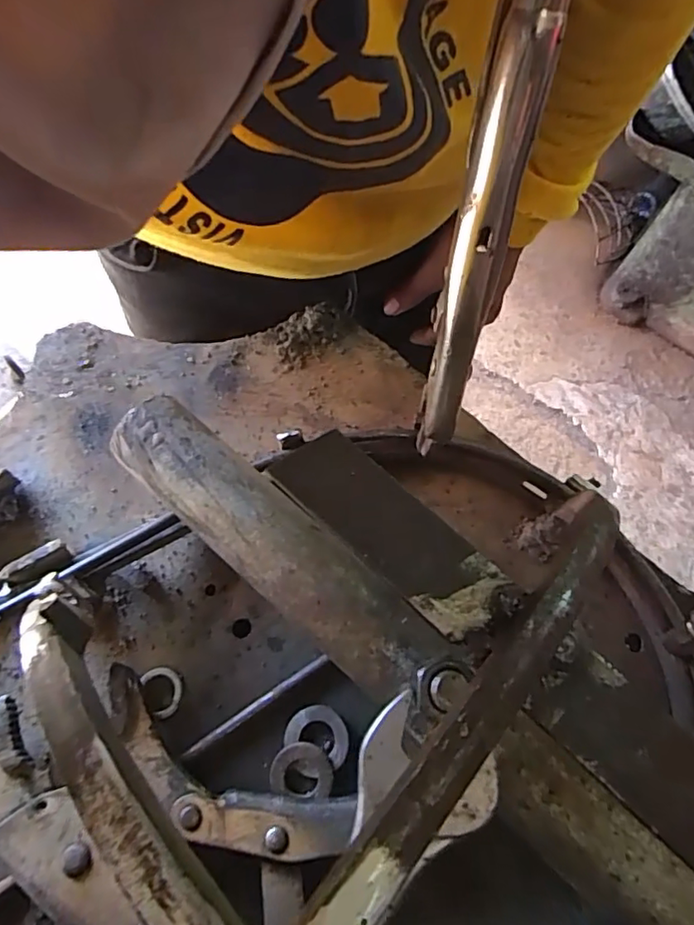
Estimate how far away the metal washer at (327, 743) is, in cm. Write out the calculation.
Opposite edges: (287, 724), (348, 753)
True span ≈ 2.5 cm
Span in the image = √((348 - 287)² + (753 - 724)²) = 68 px
Focal length ≈ 570 px
Distance from the camera = focal length · true span / span in the image = 570 · 2.5 / 68 = 21.0 cm
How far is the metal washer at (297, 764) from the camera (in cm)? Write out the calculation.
Opposite edges: (269, 773), (333, 772)
True span ≈ 2.4 cm
Span in the image = √((333 - 269)² + (773 - 772)²) = 64 px
Distance from the camera = focal length · true span / span in the image = 570 · 2.4 / 64 = 21.4 cm
